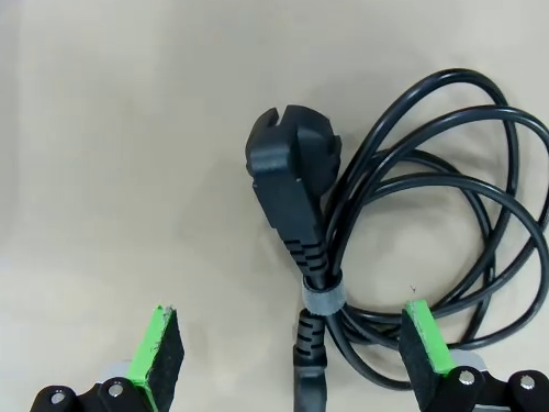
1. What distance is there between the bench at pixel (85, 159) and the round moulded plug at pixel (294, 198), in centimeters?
9.9
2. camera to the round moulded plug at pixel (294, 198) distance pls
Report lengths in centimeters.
13.2
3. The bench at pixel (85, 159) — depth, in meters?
0.164
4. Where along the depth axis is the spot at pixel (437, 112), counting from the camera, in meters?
0.172
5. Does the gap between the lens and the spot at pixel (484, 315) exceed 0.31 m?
No
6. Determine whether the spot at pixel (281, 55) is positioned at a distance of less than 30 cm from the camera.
Yes
